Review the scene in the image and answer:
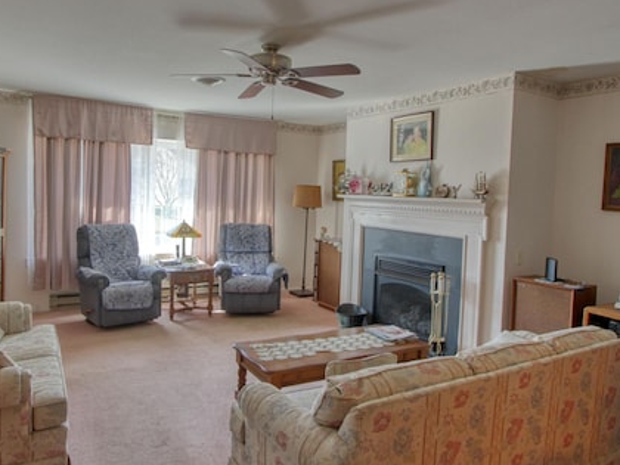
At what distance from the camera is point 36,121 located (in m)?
4.72

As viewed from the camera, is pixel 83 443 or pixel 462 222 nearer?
pixel 83 443

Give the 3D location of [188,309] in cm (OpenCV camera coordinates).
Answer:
(-144, 89, 542)

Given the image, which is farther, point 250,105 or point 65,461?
point 250,105

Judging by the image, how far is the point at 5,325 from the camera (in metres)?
3.22

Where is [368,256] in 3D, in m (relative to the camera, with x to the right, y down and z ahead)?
(0.62, 0.25, 5.16)

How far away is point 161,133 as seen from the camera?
5682mm

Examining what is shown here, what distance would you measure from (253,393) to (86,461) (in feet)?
3.67

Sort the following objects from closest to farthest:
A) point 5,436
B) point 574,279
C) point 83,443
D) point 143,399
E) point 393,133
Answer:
point 5,436 → point 83,443 → point 143,399 → point 574,279 → point 393,133

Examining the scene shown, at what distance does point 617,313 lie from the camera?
3157 millimetres

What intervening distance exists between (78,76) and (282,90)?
186cm

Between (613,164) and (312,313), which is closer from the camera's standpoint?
(613,164)

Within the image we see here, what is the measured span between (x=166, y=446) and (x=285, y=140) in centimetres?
465

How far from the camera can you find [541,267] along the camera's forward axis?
4.08 meters

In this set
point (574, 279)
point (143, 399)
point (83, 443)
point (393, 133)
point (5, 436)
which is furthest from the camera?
point (393, 133)

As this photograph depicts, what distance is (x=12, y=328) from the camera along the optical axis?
324 centimetres

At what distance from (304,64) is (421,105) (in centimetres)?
154

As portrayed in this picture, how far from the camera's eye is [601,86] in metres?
3.76

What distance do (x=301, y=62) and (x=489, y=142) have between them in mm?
1700

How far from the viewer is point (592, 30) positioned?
270cm

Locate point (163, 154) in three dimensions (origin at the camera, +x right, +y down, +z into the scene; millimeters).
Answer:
(-1875, -998, 5727)

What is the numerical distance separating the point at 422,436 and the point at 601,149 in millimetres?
3074

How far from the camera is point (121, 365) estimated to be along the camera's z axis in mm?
3728
